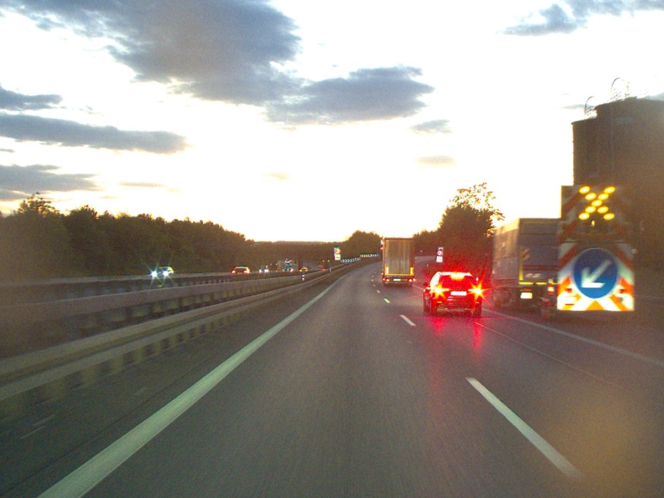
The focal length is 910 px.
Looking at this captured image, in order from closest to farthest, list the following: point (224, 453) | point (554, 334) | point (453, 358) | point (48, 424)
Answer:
point (224, 453), point (48, 424), point (453, 358), point (554, 334)

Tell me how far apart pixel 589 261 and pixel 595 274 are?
414 mm

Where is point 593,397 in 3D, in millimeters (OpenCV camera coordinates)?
(3241, 1752, 11137)

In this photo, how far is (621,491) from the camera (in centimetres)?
626

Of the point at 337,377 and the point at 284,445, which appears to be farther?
the point at 337,377

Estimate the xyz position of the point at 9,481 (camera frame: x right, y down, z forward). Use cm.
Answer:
(-233, 160, 667)

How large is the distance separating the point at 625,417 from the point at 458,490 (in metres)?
3.94

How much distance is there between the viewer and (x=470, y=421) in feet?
30.3

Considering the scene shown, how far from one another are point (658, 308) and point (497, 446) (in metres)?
22.2

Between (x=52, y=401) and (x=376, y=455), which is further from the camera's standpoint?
(x=52, y=401)

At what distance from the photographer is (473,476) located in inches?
266

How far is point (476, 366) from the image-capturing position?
14.5 meters

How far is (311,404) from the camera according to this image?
1032 cm

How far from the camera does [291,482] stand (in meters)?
6.59

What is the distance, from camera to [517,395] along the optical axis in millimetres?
11204

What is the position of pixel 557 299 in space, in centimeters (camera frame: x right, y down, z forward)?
(682, 145, 2720)

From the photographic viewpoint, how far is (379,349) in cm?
1740

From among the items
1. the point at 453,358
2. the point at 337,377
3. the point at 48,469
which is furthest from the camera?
the point at 453,358

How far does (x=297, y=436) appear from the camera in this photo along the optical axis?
8333mm

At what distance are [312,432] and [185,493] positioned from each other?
2413mm

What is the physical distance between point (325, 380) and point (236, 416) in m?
3.22

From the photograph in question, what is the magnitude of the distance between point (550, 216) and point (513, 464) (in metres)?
20.9

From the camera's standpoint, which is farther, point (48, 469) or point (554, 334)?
point (554, 334)
